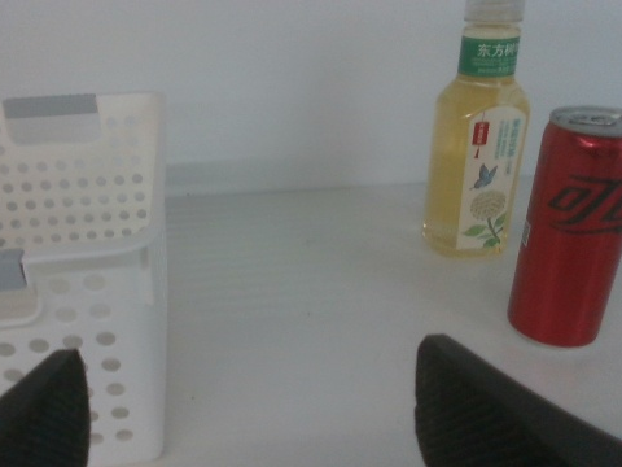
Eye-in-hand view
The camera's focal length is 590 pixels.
Q: lateral offset of the yellow bottle at 483,143 from the end effector's fingertips. About 18.1 cm to the right.
Check whether the can at 577,223 lies right of the TCP. yes
The dustbin at 82,222 within 90 cm of the fingers' ends? yes
Give the along-axis distance from the fingertip plane to the can at 577,223. It's 21.4 cm.
